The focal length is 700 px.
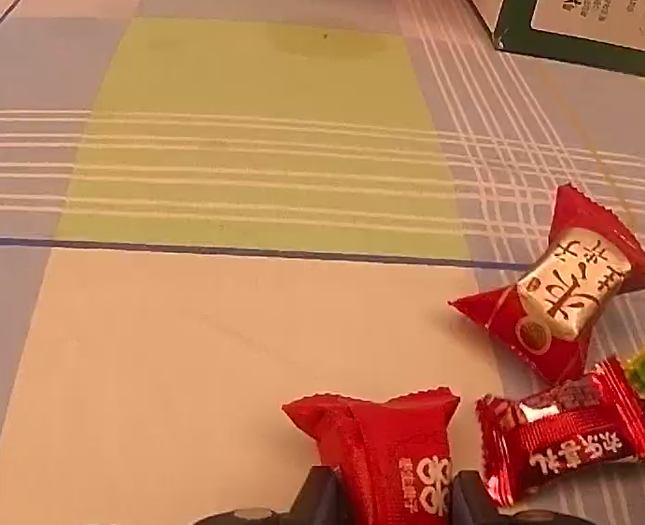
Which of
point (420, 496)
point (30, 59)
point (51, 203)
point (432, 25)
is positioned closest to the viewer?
point (420, 496)

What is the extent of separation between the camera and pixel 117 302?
21.5cm

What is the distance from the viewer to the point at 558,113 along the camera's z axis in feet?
1.089

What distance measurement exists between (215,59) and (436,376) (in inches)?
7.84

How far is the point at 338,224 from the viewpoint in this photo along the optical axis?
0.826 feet

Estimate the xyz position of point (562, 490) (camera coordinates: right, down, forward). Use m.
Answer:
(0.068, 0.065, 0.183)

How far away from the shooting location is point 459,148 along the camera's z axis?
0.969ft

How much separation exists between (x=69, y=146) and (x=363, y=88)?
137 millimetres

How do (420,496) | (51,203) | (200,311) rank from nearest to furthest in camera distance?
(420,496), (200,311), (51,203)

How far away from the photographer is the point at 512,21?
0.362 meters

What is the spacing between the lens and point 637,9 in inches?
13.93

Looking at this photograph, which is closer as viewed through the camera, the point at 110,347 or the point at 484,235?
the point at 110,347

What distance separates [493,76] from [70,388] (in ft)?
0.864

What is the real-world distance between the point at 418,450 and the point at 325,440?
2.3cm

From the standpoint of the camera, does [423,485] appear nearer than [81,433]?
Yes

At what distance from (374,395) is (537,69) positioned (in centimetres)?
24.2

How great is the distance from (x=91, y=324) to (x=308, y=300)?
0.070 m

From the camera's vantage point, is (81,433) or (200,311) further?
(200,311)

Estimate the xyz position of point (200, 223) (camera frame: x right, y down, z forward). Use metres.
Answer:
(-0.043, -0.014, 0.244)

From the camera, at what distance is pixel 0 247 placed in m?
0.226

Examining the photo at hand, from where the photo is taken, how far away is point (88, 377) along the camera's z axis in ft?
0.637

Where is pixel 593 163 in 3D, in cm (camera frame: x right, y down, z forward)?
(12.3, -4.7, 30.3)

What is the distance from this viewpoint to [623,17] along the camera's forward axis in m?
0.357
